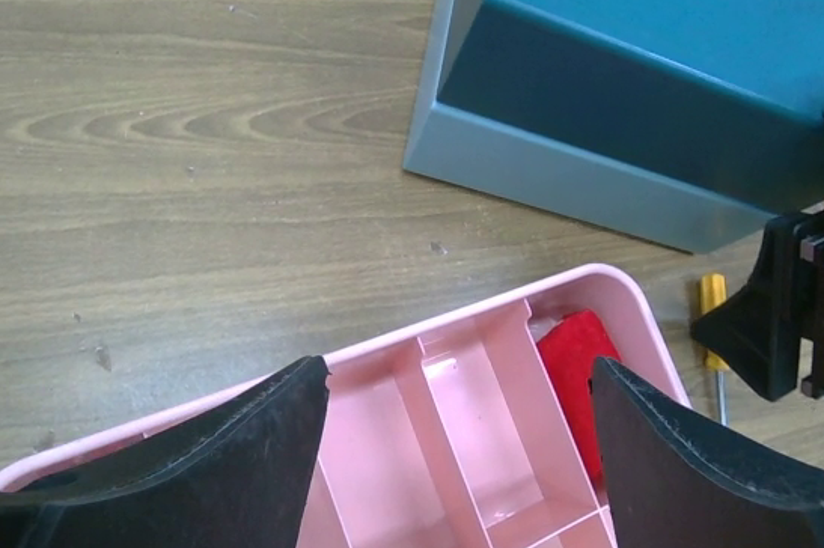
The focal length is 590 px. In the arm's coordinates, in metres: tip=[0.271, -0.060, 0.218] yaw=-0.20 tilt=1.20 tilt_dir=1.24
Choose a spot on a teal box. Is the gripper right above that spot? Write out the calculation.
Teal box: at (657, 60)
Going straight down, the gripper lands at: (351, 428)
Gap right in the image ≈ 0.103 m
Gap up in the image ≈ 0.148 m
Image right, in the arm's axes = (cos(yaw), sin(yaw)) = (cos(-0.20), sin(-0.20)) = (0.980, -0.199)
Image up, in the arm's axes = (-sin(yaw), cos(yaw)) = (0.199, 0.980)
Move = gap right · image right + gap up · image up = 0.103 · (0.980, -0.199) + 0.148 · (0.199, 0.980) = (0.130, 0.125) m
Goal = tip + move = (0.271, -0.060) + (0.130, 0.125) = (0.401, 0.065) m
Length of the move = √(0.130² + 0.125²) = 0.180 m
Lined up (within 0.02 m)? 0.180 ≥ 0.02, so no
